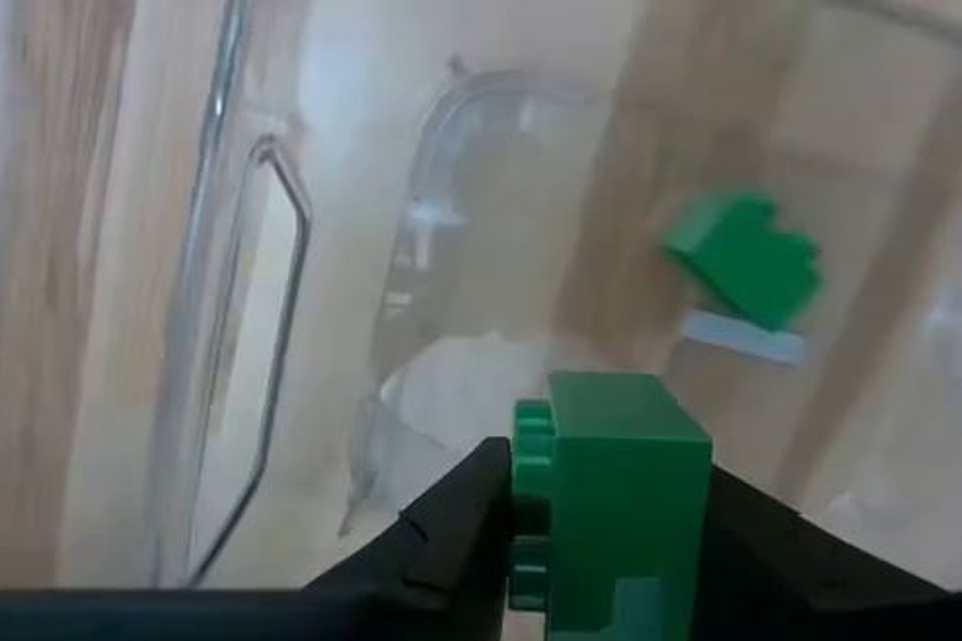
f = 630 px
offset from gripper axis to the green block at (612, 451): Right: 0.00 m, up: 0.02 m.
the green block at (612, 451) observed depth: 0.08 m.
